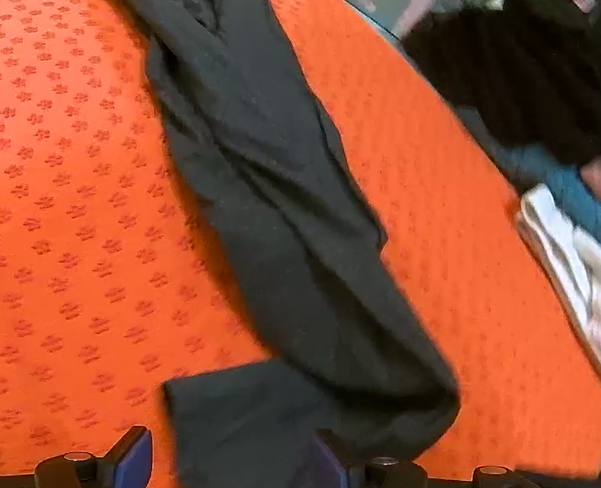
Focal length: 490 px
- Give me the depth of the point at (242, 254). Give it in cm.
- 35.8 cm
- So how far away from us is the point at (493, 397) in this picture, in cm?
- 41.0 cm
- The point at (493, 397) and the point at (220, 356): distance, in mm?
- 254 mm
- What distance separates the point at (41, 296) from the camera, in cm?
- 27.6 cm
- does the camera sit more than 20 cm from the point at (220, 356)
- Yes
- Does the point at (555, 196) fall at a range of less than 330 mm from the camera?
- No
